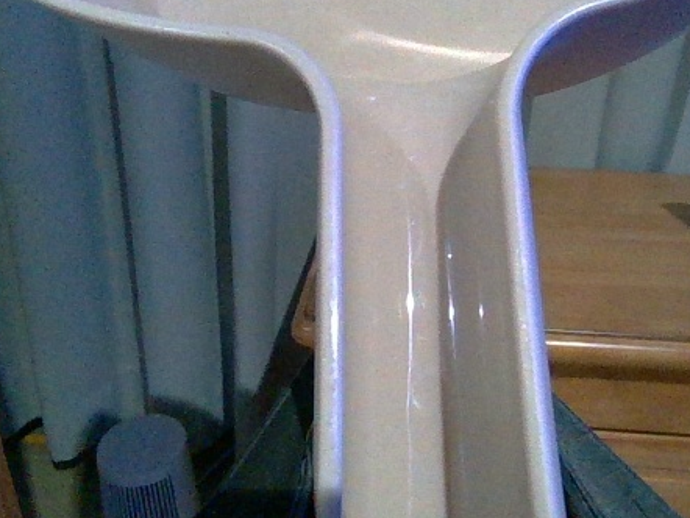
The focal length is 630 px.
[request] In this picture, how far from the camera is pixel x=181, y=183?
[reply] 0.786 metres
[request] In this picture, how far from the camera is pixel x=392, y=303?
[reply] 0.094 metres
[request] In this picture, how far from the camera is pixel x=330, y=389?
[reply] 0.076 metres
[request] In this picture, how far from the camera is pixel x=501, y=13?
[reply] 0.160 metres
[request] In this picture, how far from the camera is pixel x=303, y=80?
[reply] 0.099 metres
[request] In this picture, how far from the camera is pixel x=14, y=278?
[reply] 0.876 metres
